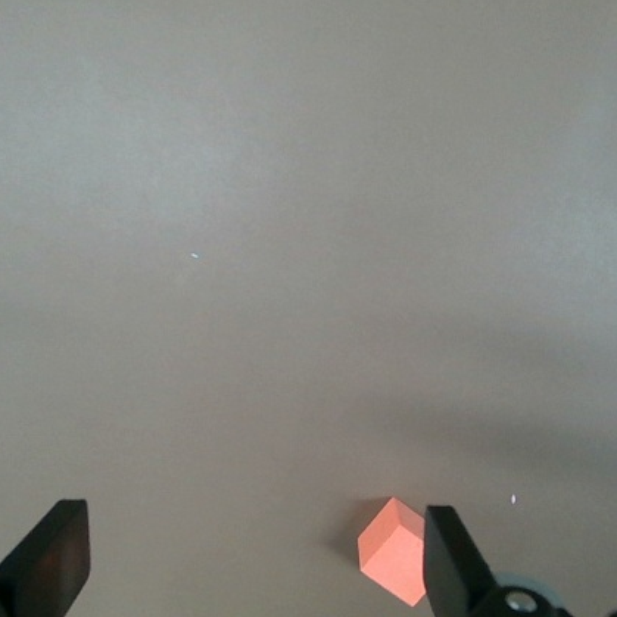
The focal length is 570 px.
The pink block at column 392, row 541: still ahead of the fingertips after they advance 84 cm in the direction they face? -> no
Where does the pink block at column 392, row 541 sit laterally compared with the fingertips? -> 10.1 cm to the right
